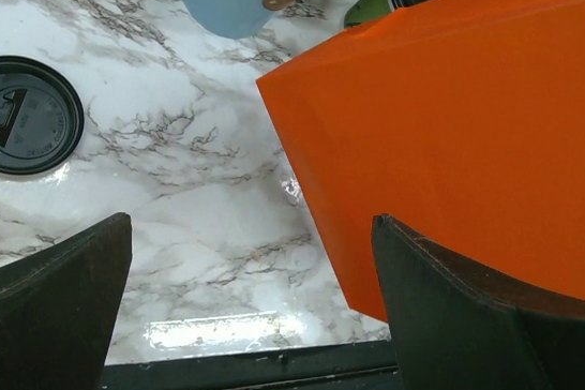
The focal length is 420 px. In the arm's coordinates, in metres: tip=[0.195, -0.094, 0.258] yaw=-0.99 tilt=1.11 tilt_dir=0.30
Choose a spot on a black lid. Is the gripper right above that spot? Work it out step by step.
Black lid: pixel (15, 113)
Spot straight below the gripper: (122, 234)
Error right in the picture ≈ -0.089 m
Error up in the picture ≈ 0.093 m
Picture right, in the arm's axes = (cos(yaw), sin(yaw)) = (cos(-0.99), sin(-0.99)) = (0.549, -0.836)
Picture up, in the arm's axes = (-sin(yaw), cos(yaw)) = (0.836, 0.549)
Move = error right × picture right + error up × picture up = -0.089 × (0.549, -0.836) + 0.093 × (0.836, 0.549) = (0.029, 0.125) m
New position = tip + move = (0.195, -0.094) + (0.029, 0.125) = (0.224, 0.031) m
Length of the move = √(0.029² + 0.125²) = 0.128 m
Lined up (within 0.02 m)? 0.128 ≥ 0.02, so no
